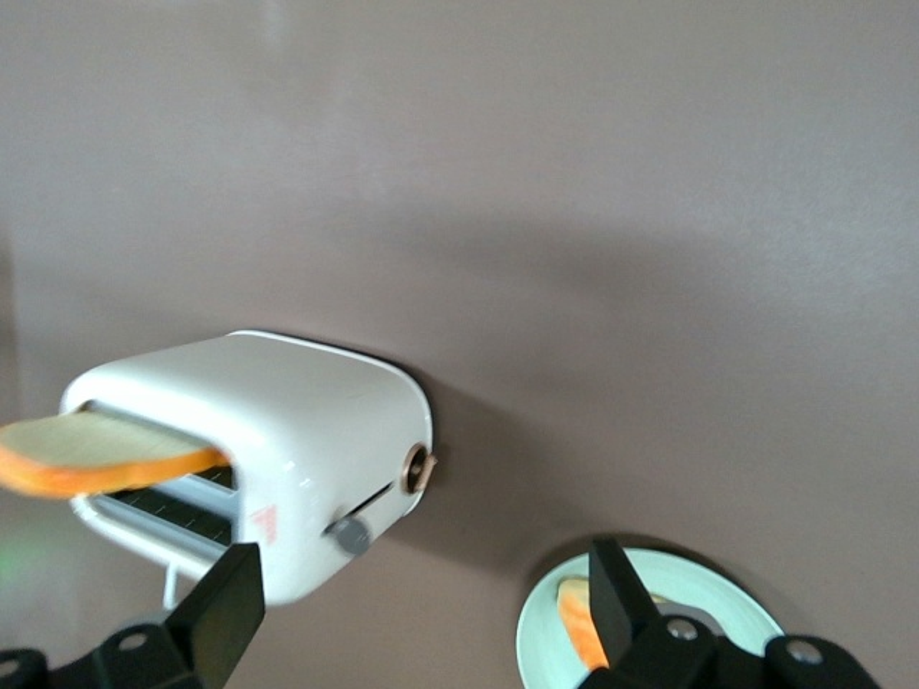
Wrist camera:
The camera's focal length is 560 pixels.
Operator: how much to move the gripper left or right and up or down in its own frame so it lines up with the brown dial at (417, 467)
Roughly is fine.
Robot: left 1 inch and down 3 inches
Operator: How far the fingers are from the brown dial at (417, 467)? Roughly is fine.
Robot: 10 inches
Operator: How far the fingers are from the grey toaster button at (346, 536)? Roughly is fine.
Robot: 7 inches
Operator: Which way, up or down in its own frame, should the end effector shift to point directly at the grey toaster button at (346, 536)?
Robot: down
